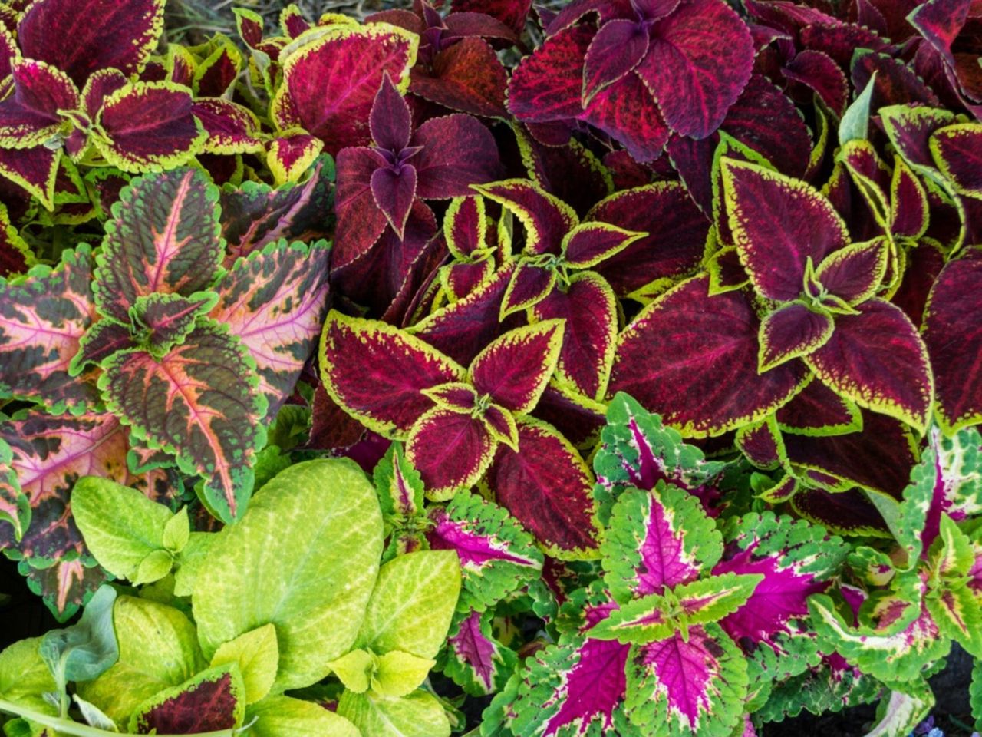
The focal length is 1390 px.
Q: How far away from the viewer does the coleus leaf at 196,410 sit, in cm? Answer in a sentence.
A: The coleus leaf at 196,410 is at a depth of 57.6 cm.
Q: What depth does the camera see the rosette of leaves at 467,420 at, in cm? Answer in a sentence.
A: From where the picture was taken, the rosette of leaves at 467,420 is about 61.6 cm away.
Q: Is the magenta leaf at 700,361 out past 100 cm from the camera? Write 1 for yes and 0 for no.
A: 0
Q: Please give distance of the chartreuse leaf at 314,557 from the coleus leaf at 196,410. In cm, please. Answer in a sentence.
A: A straight line from the chartreuse leaf at 314,557 to the coleus leaf at 196,410 would be 10.7 cm long.
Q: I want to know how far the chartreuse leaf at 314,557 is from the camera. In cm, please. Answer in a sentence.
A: The camera's distance to the chartreuse leaf at 314,557 comes out to 64.6 cm.
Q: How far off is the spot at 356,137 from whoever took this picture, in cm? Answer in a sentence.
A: The spot at 356,137 has a depth from the camera of 63.4 cm.
